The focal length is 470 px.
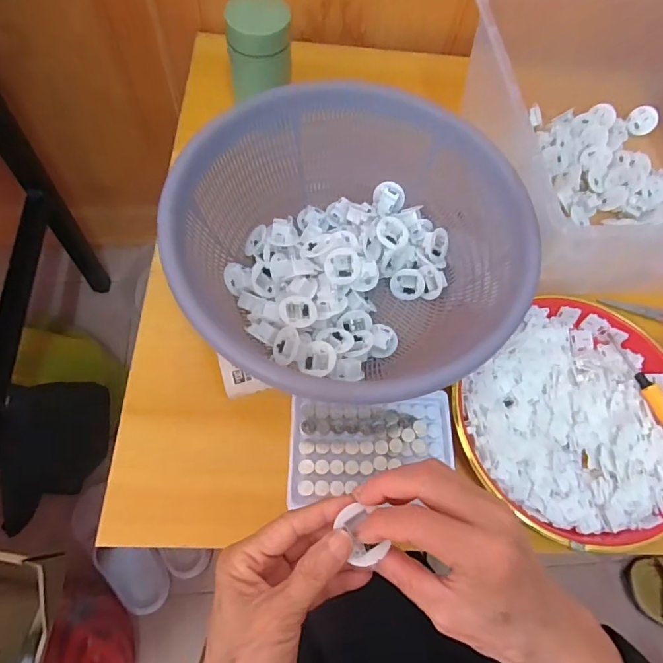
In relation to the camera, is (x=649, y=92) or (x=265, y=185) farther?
(x=649, y=92)

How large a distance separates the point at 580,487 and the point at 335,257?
288mm

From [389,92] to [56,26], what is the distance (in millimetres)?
478

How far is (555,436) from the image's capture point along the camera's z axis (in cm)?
40.8

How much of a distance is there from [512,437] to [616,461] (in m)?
0.091

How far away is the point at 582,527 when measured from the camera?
0.384 meters

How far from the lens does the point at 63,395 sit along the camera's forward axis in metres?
0.613

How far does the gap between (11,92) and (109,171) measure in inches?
7.29

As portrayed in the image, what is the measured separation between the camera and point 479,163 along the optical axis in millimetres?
410

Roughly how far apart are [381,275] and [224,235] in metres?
0.152

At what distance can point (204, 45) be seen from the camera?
570 millimetres

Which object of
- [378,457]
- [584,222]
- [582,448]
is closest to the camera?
[378,457]

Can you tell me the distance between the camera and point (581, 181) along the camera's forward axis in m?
0.529

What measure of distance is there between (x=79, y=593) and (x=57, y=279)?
1.997ft

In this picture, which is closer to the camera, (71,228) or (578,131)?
(578,131)

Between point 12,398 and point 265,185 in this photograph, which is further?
point 12,398

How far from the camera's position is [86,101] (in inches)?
28.12

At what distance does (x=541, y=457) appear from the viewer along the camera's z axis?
15.48 inches

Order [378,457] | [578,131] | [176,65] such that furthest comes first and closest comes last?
[176,65], [578,131], [378,457]

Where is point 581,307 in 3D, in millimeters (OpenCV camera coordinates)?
(244, -23, 457)

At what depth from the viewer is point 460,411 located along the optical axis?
15.78 inches

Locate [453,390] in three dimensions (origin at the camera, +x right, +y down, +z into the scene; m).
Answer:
(0.104, 0.051, 0.402)

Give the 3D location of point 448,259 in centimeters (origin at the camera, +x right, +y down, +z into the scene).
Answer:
(11.6, -7.1, 46.6)
